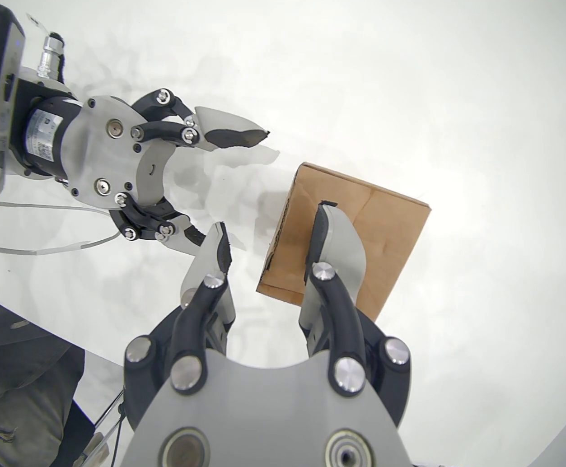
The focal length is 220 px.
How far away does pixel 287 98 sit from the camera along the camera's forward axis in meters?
0.197

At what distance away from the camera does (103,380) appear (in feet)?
3.331

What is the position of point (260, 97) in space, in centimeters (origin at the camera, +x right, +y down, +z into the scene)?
(-2.3, -12.8, 19.8)

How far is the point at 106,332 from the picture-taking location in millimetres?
265

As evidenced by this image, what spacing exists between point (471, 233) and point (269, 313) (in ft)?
0.737

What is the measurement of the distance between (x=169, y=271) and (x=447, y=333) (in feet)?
1.044

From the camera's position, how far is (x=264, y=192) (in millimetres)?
216

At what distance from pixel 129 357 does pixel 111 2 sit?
326 millimetres

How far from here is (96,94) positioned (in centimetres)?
20.3

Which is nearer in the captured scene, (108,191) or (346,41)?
(108,191)

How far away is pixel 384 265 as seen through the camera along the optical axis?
0.145 meters

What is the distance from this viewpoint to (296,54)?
0.616 feet

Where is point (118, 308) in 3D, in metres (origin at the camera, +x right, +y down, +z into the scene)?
(-0.204, 0.093, 0.256)

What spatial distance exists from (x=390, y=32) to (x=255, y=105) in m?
0.140

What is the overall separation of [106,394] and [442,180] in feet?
5.308

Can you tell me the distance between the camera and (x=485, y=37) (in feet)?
0.567

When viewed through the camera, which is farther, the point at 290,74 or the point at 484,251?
the point at 484,251

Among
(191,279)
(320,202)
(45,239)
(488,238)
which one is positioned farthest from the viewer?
(45,239)

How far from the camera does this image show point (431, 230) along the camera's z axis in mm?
213

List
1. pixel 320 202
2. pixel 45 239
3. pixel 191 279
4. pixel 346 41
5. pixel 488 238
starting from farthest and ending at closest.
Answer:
pixel 45 239 > pixel 488 238 > pixel 346 41 > pixel 320 202 > pixel 191 279

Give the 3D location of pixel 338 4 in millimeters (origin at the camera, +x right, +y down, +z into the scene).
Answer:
(50, -206, 176)

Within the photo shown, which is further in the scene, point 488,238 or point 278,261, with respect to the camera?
point 488,238

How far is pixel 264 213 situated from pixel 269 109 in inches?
3.96
